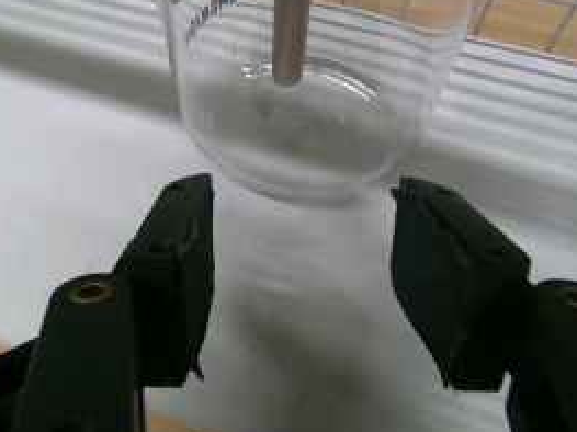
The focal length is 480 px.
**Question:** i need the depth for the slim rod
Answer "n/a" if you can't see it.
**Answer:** approximately 3.7 inches

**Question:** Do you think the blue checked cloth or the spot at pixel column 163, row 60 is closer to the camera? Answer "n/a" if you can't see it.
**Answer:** n/a

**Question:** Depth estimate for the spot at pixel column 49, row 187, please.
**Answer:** approximately 5.4 inches

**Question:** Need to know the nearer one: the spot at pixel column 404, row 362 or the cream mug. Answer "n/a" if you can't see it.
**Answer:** n/a

